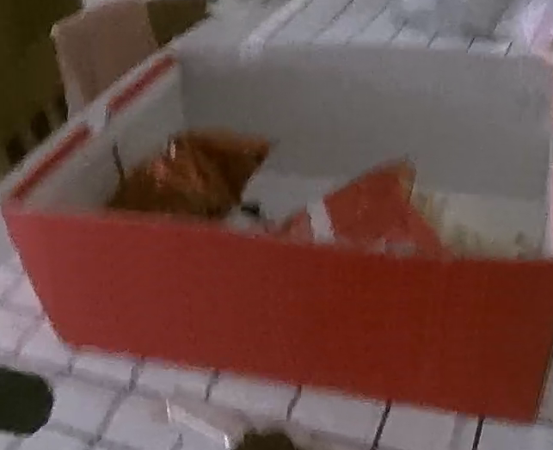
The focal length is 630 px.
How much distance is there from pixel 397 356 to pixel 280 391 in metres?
0.07

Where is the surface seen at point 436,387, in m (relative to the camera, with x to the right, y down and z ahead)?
(0.074, 0.075, 0.285)

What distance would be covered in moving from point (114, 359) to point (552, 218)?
0.821 feet

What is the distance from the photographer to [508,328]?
0.24 metres

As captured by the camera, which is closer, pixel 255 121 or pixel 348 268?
pixel 348 268

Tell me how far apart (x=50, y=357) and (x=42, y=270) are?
6.8 cm

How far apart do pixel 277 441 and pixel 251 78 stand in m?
0.27

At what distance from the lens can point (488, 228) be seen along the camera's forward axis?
414 millimetres

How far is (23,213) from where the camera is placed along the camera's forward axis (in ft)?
1.00

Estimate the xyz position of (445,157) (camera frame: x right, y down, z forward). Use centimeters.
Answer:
(11.6, -5.0, 44.1)

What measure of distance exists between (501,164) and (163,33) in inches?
26.77

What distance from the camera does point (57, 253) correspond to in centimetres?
31.5

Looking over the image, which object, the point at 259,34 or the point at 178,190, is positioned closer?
the point at 178,190

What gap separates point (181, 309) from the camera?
0.31 meters

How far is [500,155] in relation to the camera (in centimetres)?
42.3

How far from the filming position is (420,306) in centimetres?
25.2

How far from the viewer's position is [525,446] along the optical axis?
0.27m

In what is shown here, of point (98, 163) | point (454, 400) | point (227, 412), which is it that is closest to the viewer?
point (454, 400)

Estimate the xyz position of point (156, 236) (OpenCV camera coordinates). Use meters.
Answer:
(-0.052, 0.004, 0.278)

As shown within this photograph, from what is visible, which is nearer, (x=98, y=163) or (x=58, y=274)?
(x=58, y=274)

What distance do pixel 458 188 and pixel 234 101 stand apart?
0.576 feet

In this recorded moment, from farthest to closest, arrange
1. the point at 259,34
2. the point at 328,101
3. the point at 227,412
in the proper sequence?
the point at 259,34 > the point at 328,101 > the point at 227,412

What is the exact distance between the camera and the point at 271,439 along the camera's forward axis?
11.38 inches
